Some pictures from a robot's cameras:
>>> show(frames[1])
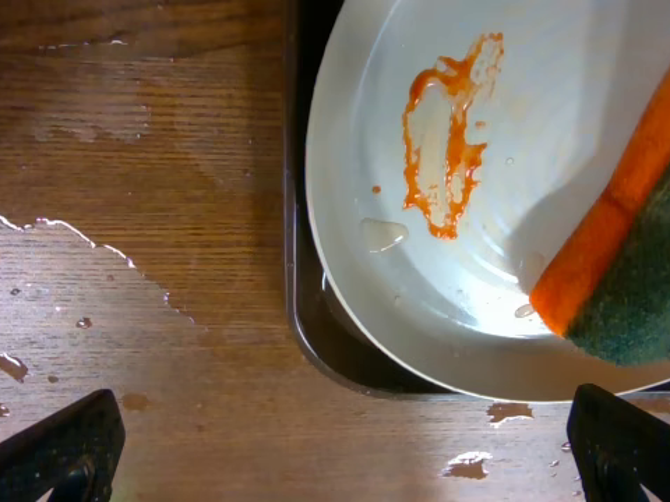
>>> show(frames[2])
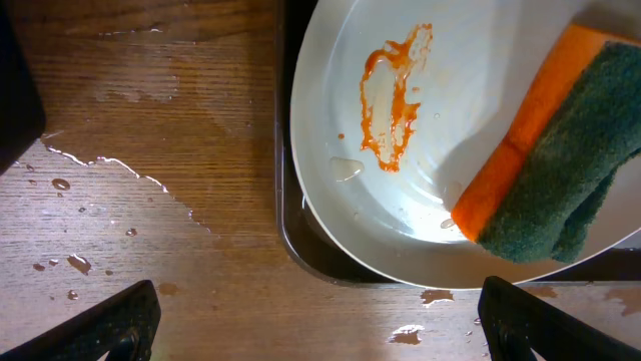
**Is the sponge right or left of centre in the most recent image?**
right

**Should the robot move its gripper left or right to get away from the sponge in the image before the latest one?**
left

